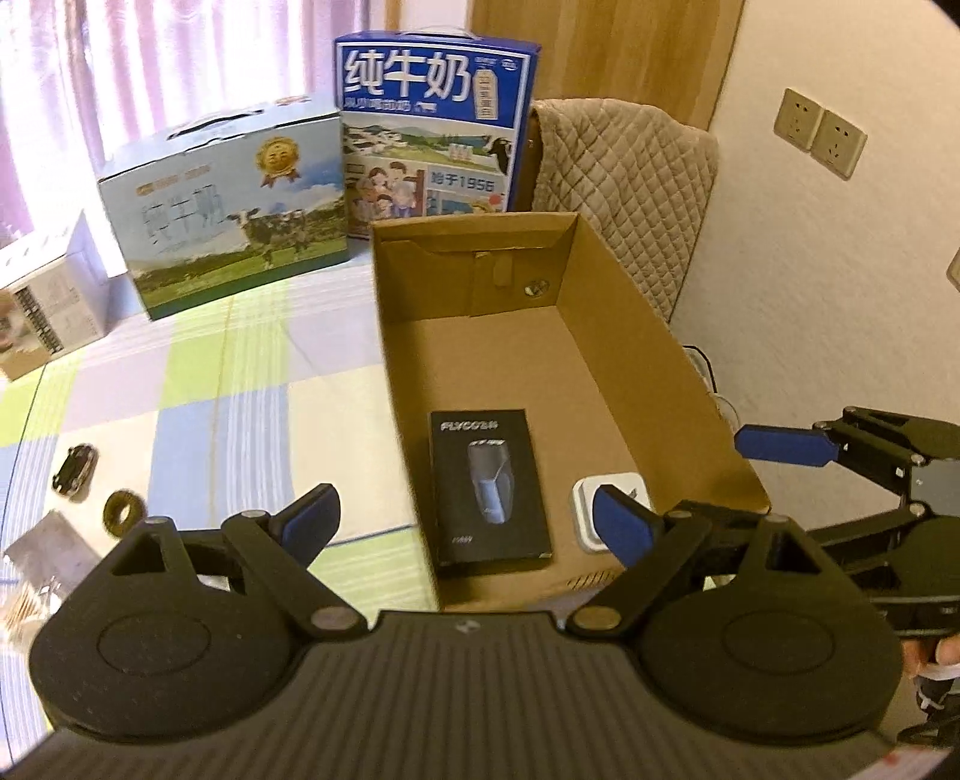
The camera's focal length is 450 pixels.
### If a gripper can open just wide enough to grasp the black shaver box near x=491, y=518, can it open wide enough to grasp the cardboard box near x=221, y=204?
No

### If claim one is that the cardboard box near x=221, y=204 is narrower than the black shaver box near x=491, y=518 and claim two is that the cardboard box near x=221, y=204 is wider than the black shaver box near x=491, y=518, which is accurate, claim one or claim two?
Claim two

